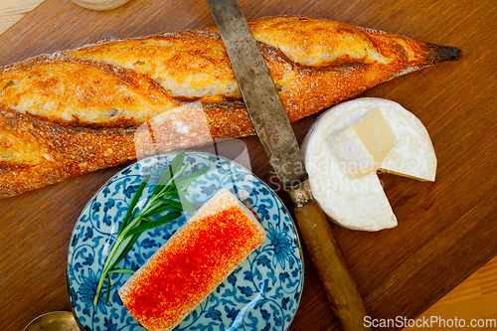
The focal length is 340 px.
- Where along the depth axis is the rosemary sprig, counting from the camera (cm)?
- Approximately 28 centimeters.
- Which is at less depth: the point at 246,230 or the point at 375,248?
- The point at 246,230 is closer.
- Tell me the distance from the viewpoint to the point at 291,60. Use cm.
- The depth is 28 centimeters.
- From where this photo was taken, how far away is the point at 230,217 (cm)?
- 26 centimeters from the camera.
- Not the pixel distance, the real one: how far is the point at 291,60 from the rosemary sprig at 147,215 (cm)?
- That's roughly 17 centimeters.
